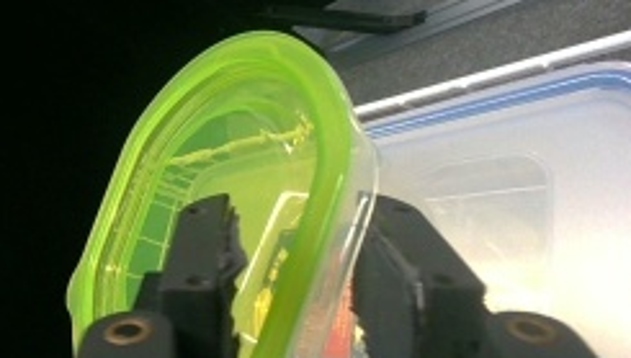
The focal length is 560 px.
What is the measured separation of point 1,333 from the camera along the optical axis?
1.015 meters

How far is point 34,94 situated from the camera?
1.096m

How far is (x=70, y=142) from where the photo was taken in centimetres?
115.6

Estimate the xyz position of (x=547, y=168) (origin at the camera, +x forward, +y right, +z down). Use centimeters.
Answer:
(15.0, 5.8, -0.2)

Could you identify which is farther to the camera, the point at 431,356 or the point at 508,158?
the point at 508,158

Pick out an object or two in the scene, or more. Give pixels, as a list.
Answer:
- green-lidded tub [243, 220]

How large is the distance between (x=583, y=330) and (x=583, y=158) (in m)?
0.042

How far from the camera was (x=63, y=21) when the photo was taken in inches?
45.43

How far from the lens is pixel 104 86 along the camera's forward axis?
1.234 m

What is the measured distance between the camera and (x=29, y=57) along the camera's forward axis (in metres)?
1.091

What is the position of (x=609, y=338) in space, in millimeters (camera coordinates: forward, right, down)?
(127, 62, 35)

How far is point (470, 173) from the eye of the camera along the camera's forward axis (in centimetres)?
16.5

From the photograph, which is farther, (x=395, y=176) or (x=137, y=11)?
(x=137, y=11)

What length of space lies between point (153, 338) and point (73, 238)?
119.5 cm

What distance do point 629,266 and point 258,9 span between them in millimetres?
1397

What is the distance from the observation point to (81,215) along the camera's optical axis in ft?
3.830

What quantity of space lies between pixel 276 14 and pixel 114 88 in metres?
0.458

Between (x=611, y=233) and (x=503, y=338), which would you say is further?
(x=611, y=233)
